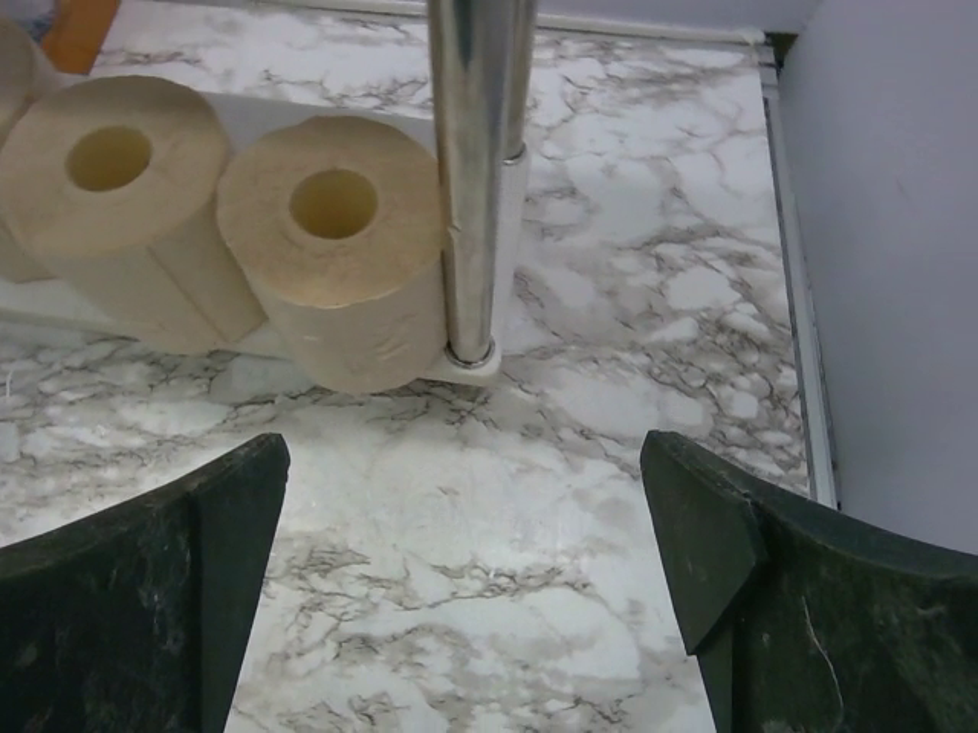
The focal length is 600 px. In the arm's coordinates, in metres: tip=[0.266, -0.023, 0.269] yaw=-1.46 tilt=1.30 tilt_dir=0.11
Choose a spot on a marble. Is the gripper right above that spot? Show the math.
Marble: at (466, 581)
Where the gripper would land: (473, 562)
Offset right in the image ≈ -0.004 m
Offset up in the image ≈ -0.012 m
Image right, in the arm's axes = (cos(yaw), sin(yaw)) = (cos(-1.46), sin(-1.46)) = (0.111, -0.994)
Image up, in the arm's axes = (-sin(yaw), cos(yaw)) = (0.994, 0.111)
Move = offset right · image right + offset up · image up = -0.004 · (0.111, -0.994) + (-0.012) · (0.994, 0.111) = (-0.012, 0.003) m
New position = tip + move = (0.266, -0.023) + (-0.012, 0.003) = (0.254, -0.020) m
Length of the move = √((-0.012)² + 0.003²) = 0.012 m
Lined up (within 0.02 m)? 0.012 < 0.02, so yes
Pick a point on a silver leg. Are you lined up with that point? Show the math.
Silver leg: at (474, 34)
Where the gripper would land: (473, 562)
Offset right in the image ≈ 0.004 m
Offset up in the image ≈ 0.104 m
Image right, in the arm's axes = (cos(yaw), sin(yaw)) = (cos(-1.46), sin(-1.46)) = (0.111, -0.994)
Image up, in the arm's axes = (-sin(yaw), cos(yaw)) = (0.994, 0.111)
Move = offset right · image right + offset up · image up = 0.004 · (0.111, -0.994) + 0.104 · (0.994, 0.111) = (0.104, 0.008) m
New position = tip + move = (0.266, -0.023) + (0.104, 0.008) = (0.370, -0.015) m
Length of the move = √(0.104² + 0.008²) = 0.104 m
Lined up (within 0.02 m)? 0.104 ≥ 0.02, so no
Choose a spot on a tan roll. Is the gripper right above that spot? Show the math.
Tan roll: at (327, 206)
Where the gripper would land: (473, 562)
Offset right in the image ≈ -0.071 m
Offset up in the image ≈ 0.154 m
Image right, in the arm's axes = (cos(yaw), sin(yaw)) = (cos(-1.46), sin(-1.46)) = (0.111, -0.994)
Image up, in the arm's axes = (-sin(yaw), cos(yaw)) = (0.994, 0.111)
Move = offset right · image right + offset up · image up = -0.071 · (0.111, -0.994) + 0.154 · (0.994, 0.111) = (0.145, 0.088) m
New position = tip + move = (0.266, -0.023) + (0.145, 0.088) = (0.411, 0.065) m
Length of the move = √(0.145² + 0.088²) = 0.170 m
Lined up (within 0.02 m)? 0.170 ≥ 0.02, so no
